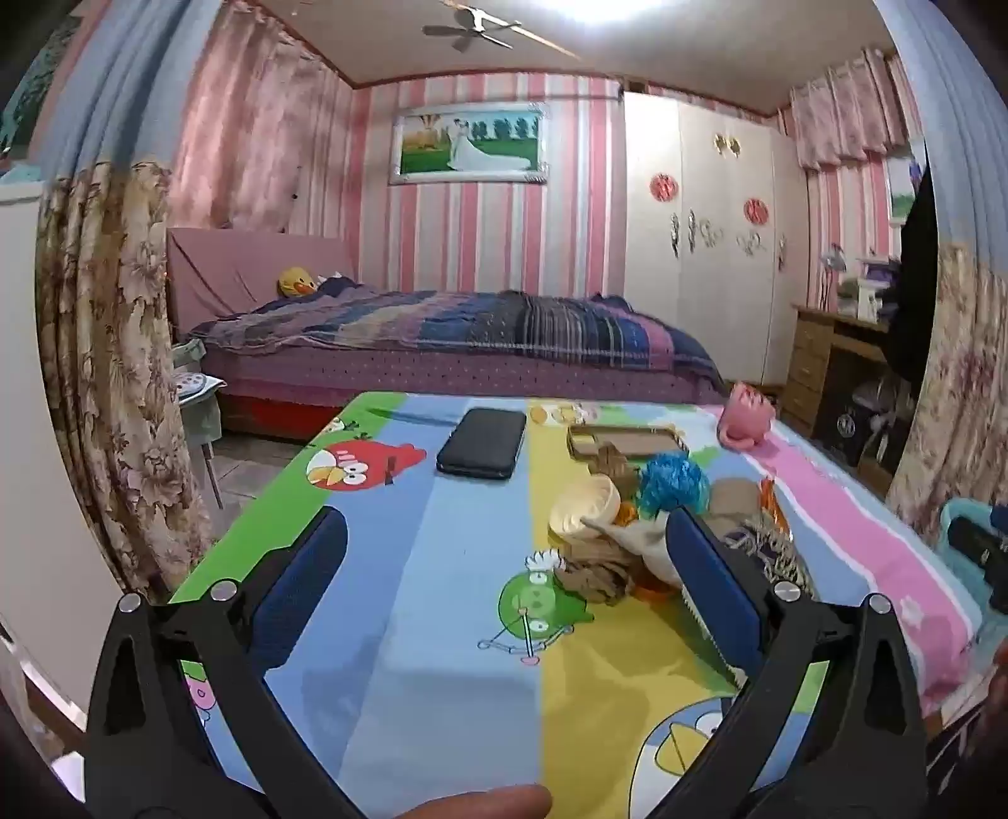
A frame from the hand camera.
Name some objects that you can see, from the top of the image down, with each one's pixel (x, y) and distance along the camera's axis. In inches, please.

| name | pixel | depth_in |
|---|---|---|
| framed wedding photo | [498, 141] | 107.6 |
| white wardrobe | [717, 213] | 88.0 |
| yellow plush duck | [294, 281] | 83.1 |
| striped blanket | [600, 331] | 49.6 |
| wooden desk | [819, 333] | 65.9 |
| brown rectangular tray | [584, 441] | 18.8 |
| black rectangular case | [486, 443] | 17.3 |
| blue plastic ball | [669, 481] | 12.5 |
| brown crumpled cloth | [598, 570] | 8.9 |

